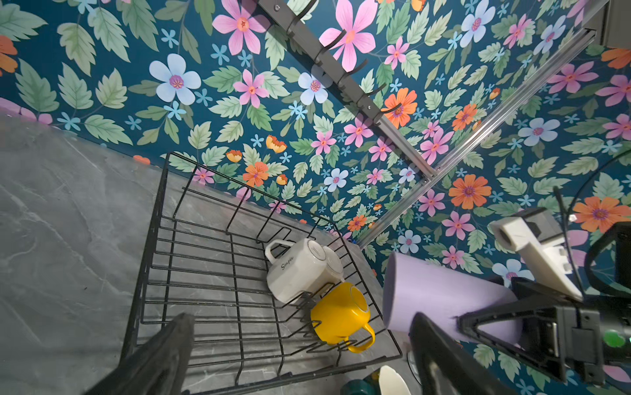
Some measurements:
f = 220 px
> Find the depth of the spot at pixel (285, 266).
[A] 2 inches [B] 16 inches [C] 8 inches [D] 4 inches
[B] 16 inches
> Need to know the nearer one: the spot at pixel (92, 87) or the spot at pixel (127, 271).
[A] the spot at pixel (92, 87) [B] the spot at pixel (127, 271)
[B] the spot at pixel (127, 271)
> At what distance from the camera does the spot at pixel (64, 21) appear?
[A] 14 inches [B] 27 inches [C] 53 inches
[A] 14 inches
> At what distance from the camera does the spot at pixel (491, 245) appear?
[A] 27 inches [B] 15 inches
[A] 27 inches
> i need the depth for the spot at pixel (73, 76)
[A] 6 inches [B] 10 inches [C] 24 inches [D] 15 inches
[D] 15 inches
